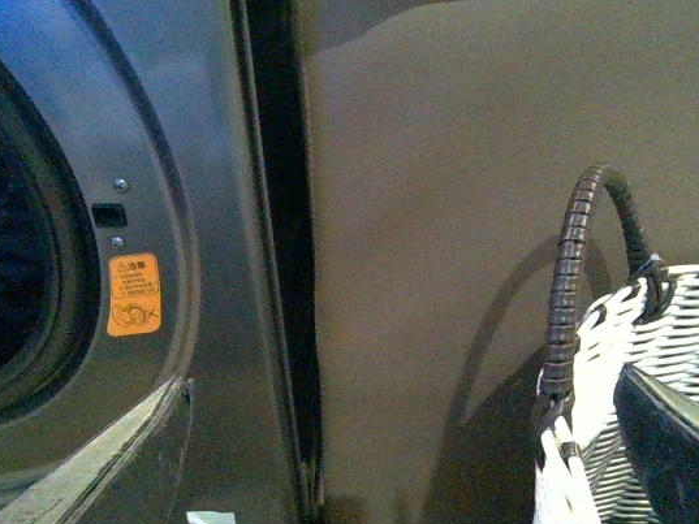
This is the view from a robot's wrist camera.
If I'm looking through this camera, how far away is the spot at pixel column 668, row 217?

about 31.5 cm

Could you estimate how far the spot at pixel column 630, row 157 is from the camera?

about 29.8 cm

Camera distance of the spot at pixel column 108, row 382?

about 37.2 cm

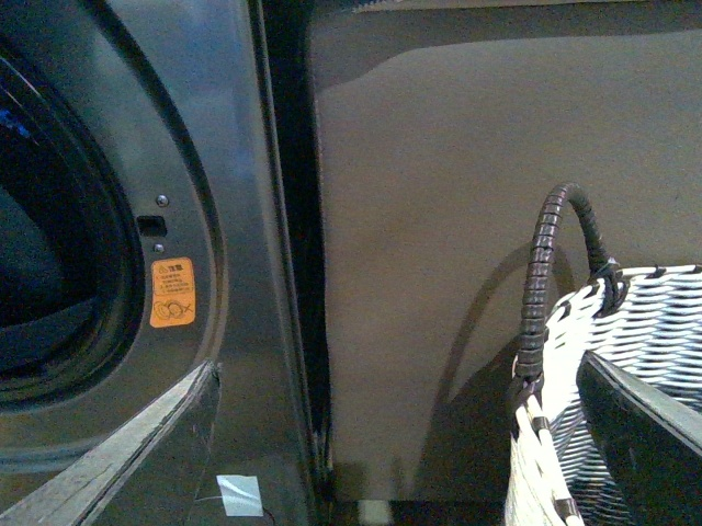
If I'm looking through this camera, how far away is the spot at pixel column 582, row 27?

about 25.4 cm

Could you estimate how far the spot at pixel column 342, row 205 is from the camera?

about 31.6 cm

Camera distance of the spot at pixel column 189, row 44?

about 24.5 cm

